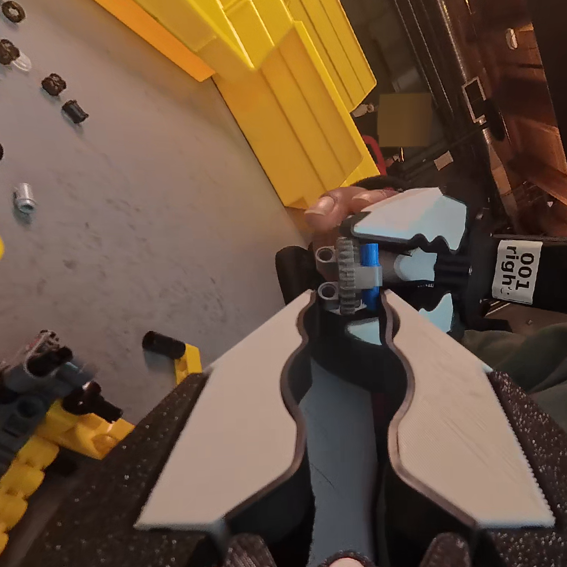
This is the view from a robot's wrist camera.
1. Which one is less deep in the scene, point (x=28, y=460) or point (x=560, y=26)?
point (x=28, y=460)
2. I'd like to know the distance between point (x=342, y=229) and point (x=383, y=245). In cm, please. Digits only.
8.6
3. What's the camera's distance to point (x=188, y=235) (cm)? Digits only.
25.3
4. I'm trying to figure out if point (x=188, y=108) or point (x=86, y=113) is closer to the camera. Which?
point (x=86, y=113)
5. Report the depth value at point (x=342, y=229). In cm, please. Digits only.
14.0
